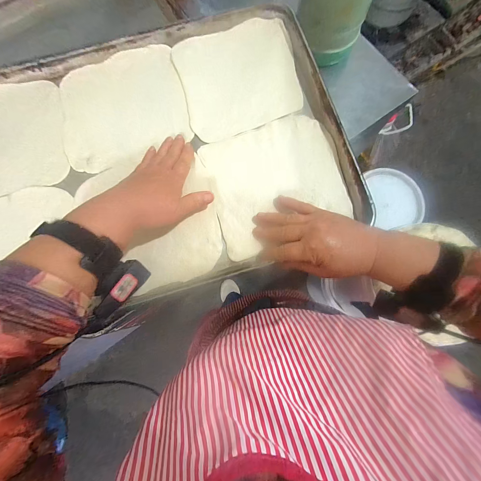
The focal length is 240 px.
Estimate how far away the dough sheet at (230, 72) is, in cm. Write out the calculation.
Edges: (185, 96), (294, 62)
True span ≈ 18.1 cm
Span in pixels = sqrt((294 - 185)^2 + (96 - 62)^2) = 114 px
Depth = focal length * true span / span in pixels = 240 * 18.1 / 114 = 38.1 cm
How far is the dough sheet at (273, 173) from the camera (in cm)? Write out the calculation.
Edges: (215, 205), (337, 162)
True span ≈ 18.8 cm
Span in pixels = sqrt((337 - 215)^2 + (205 - 162)^2) = 129 px
Depth = focal length * true span / span in pixels = 240 * 18.8 / 129 = 35.0 cm
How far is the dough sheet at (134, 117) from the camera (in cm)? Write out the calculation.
Edges: (64, 131), (183, 88)
True span ≈ 19.8 cm
Span in pixels = sqrt((183 - 64)^2 + (131 - 88)^2) = 127 px
Depth = focal length * true span / span in pixels = 240 * 19.8 / 127 = 37.4 cm
